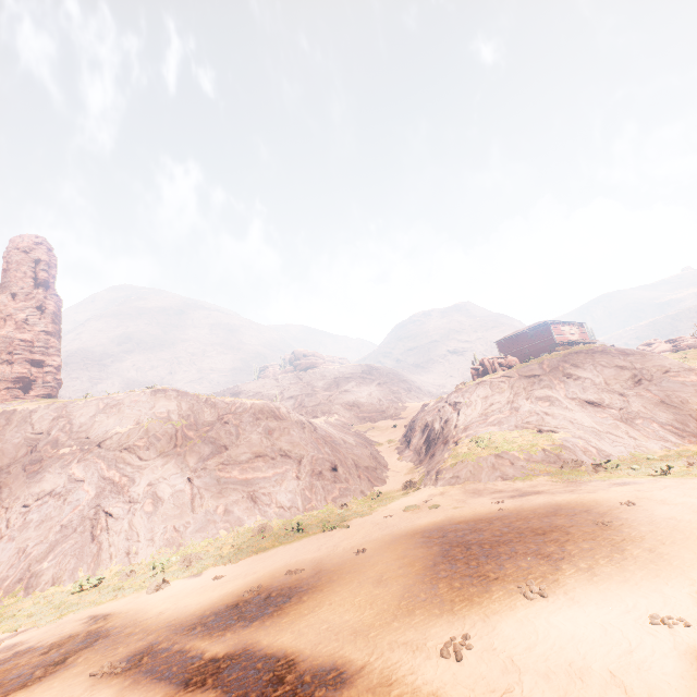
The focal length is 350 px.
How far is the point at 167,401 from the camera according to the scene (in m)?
32.2

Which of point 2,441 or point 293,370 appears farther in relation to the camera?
point 293,370

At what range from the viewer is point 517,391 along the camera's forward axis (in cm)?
2948

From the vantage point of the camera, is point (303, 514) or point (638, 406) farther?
point (638, 406)

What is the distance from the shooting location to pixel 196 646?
8.70 metres

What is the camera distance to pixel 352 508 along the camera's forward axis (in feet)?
76.3

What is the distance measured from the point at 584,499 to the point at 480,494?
224 inches

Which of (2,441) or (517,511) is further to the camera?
(2,441)

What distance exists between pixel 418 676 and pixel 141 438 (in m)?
26.7

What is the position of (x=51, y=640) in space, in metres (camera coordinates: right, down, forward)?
(-9.29, 9.15, 10.91)

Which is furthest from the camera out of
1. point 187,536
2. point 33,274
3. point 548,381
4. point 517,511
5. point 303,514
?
point 33,274

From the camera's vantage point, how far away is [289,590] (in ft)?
36.4

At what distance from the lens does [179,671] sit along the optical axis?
768 centimetres

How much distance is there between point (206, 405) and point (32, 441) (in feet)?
46.2

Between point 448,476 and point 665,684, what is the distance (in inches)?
735

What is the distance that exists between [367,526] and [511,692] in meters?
13.0

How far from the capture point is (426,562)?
36.4ft

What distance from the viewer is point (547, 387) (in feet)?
92.4

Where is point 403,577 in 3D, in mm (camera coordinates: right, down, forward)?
(1618, 6743, 10250)

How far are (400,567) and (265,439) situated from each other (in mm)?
18599

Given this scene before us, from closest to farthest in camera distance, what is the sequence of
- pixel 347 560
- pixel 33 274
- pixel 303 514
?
pixel 347 560
pixel 303 514
pixel 33 274

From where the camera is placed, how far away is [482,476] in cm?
2120

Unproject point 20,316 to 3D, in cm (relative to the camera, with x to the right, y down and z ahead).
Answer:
(-4346, -425, 4612)
